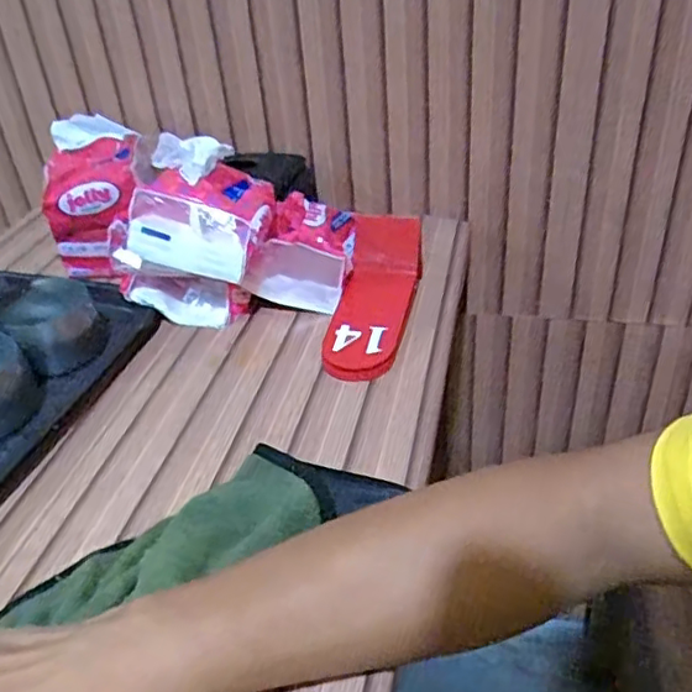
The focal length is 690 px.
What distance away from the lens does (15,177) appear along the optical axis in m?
0.878

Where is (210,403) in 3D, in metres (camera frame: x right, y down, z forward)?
(-0.105, 0.045, 0.541)

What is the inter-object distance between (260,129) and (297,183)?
7.2 centimetres

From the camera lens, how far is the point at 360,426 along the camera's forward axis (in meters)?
0.501

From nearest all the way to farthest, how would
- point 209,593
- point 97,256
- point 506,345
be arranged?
1. point 209,593
2. point 97,256
3. point 506,345

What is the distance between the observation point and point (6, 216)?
91.3cm

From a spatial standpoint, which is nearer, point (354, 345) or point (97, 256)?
point (354, 345)

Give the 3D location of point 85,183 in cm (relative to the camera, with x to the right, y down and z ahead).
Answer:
(-24.6, -15.4, 65.7)

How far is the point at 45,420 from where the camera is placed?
545mm

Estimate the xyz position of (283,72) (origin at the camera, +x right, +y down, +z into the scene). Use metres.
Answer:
(-0.065, -0.286, 0.725)

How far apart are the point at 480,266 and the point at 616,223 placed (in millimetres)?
157

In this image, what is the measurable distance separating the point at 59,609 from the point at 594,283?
660 millimetres

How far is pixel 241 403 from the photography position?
535 mm

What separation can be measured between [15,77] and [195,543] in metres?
0.657

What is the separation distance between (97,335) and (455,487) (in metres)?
0.369

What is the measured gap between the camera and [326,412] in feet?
1.691

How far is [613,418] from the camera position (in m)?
0.886

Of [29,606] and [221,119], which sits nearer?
[29,606]

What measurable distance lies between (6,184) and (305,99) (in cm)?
42.3

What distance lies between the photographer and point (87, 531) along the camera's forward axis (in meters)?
0.434

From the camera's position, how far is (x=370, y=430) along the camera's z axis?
19.56 inches

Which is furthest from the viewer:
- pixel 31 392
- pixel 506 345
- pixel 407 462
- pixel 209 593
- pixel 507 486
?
pixel 506 345

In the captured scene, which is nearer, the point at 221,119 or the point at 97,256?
the point at 97,256
